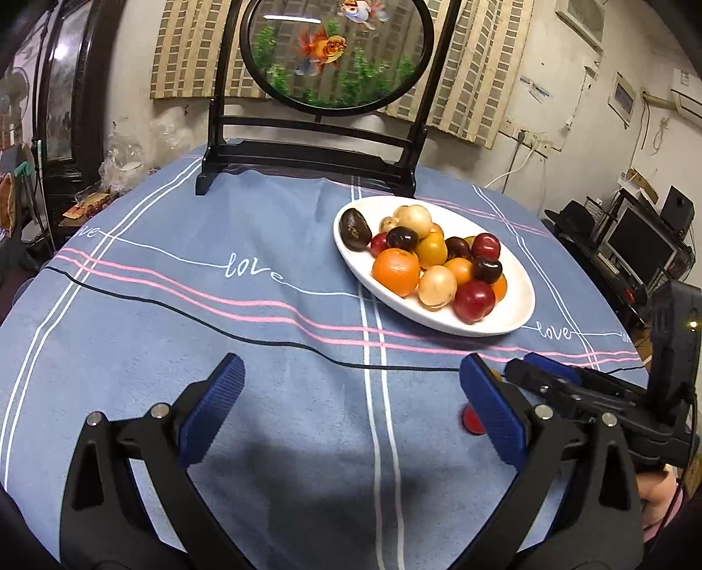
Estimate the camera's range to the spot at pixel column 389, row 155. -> 103.9 cm
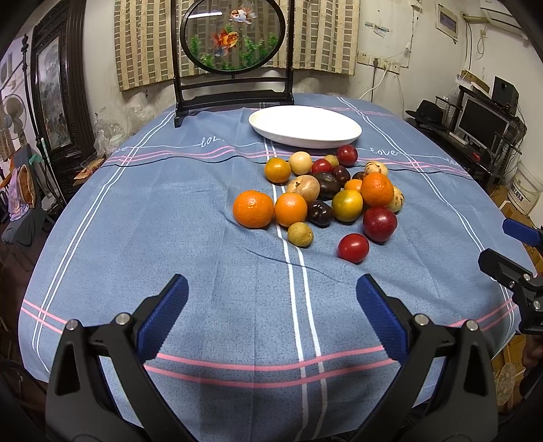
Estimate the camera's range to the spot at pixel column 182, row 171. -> 31.3 cm
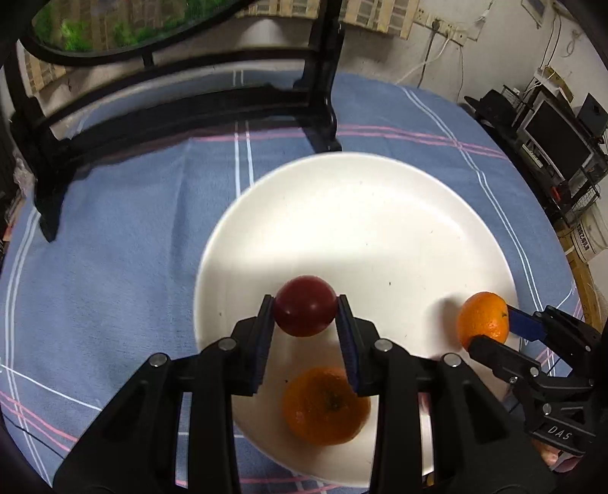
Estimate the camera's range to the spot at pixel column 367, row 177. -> 19.1 cm
